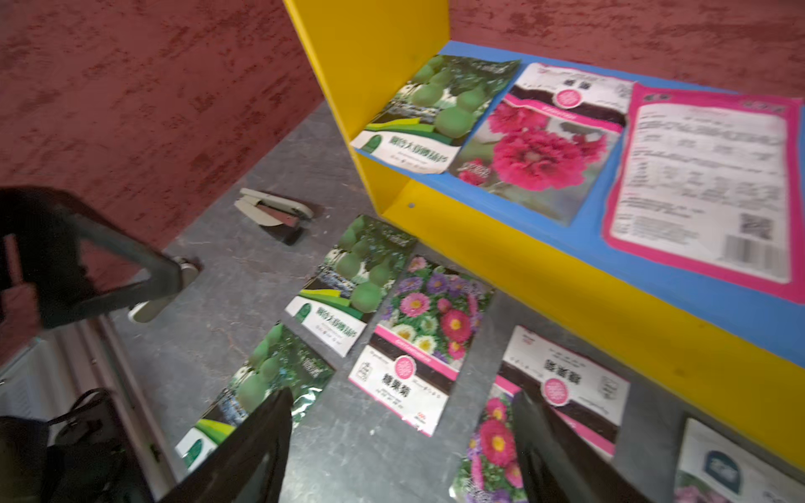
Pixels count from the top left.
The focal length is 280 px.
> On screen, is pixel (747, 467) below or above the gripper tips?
Below
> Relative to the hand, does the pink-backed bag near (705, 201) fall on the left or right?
Right
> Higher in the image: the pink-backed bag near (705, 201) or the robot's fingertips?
The pink-backed bag near (705, 201)
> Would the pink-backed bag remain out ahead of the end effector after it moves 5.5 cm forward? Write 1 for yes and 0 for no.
1
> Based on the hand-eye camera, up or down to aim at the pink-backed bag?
Up
